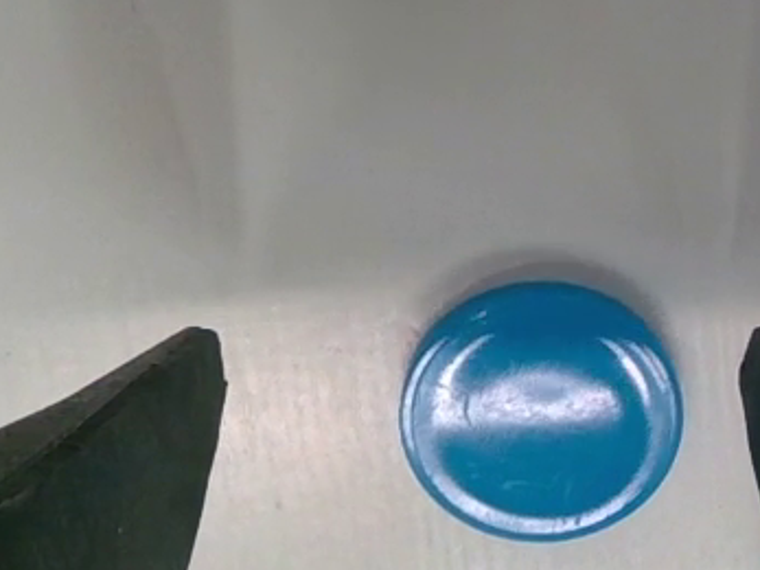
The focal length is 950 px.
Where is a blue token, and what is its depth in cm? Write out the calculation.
Pixel: (542, 391)
Edge pixels: (401, 412), (680, 412)
Size in the image = 680 - 401 = 279 px
True size: about 4.9 cm
Depth = focal length * true size / size in the image = 950 * 4.9 / 279 = 16.7 cm
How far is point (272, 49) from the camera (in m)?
0.151
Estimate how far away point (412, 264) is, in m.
0.162
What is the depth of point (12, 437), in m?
0.097
